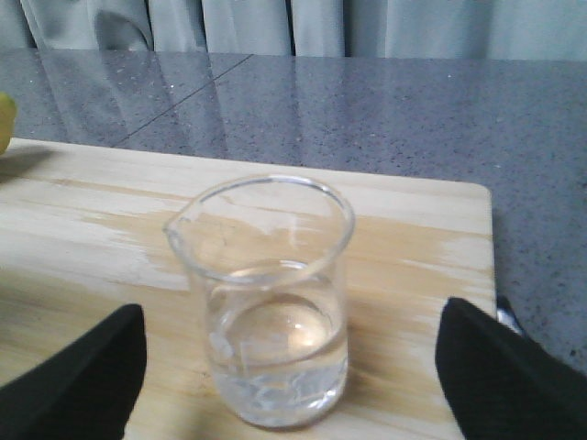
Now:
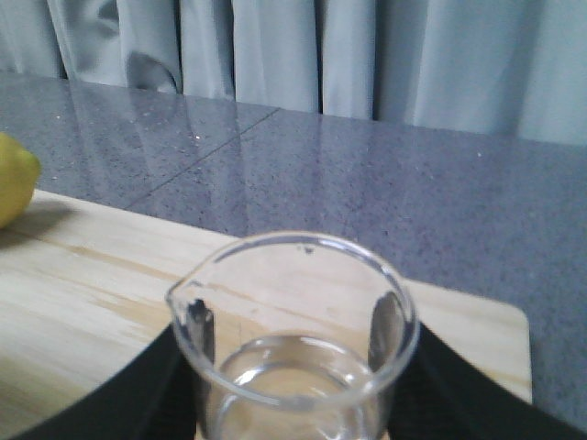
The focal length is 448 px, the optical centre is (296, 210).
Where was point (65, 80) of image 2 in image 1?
[34, 48]
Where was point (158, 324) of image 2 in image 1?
[143, 230]
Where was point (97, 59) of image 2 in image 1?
[65, 23]
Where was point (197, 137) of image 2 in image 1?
[171, 86]
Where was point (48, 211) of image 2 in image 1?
[27, 154]
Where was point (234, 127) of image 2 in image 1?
[207, 74]
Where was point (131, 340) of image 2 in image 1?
[119, 243]
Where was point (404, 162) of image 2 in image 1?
[376, 89]
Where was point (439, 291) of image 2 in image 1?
[408, 179]
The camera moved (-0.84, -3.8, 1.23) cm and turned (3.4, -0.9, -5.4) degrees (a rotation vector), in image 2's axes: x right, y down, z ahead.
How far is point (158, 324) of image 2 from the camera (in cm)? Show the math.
Same point in image 1: (143, 230)
Lens distortion: small
Corrected for the turn = (143, 230) rotated by (-3.4, 0.9, 5.4) degrees = (148, 242)
Parallax in y = 242 - 324 = -82 px
Pixels from centre = 242 - 210 = 32 px
Depth = (focal length * move down - pixels from centre * move ahead) / parallax = (448 * (-3.8) - 32 * 1.23) / (-82) = (-1702.4 - 39.36) / (-82) = -1741.76 / (-82) = 21.2 cm
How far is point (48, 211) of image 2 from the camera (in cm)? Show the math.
Same point in image 1: (27, 154)
Lens distortion: small
Corrected for the turn = (27, 154) rotated by (-3.4, 0.9, 5.4) degrees = (43, 157)
Parallax in y = 157 - 211 = -54 px
Pixels from centre = 157 - 210 = -53 px
Depth = (focal length * move down - pixels from centre * move ahead) / parallax = (448 * (-3.8) - (-53) * 1.23) / (-54) = (-1702.4 - (-65.19)) / (-54) = -1637.21 / (-54) = 30.3 cm
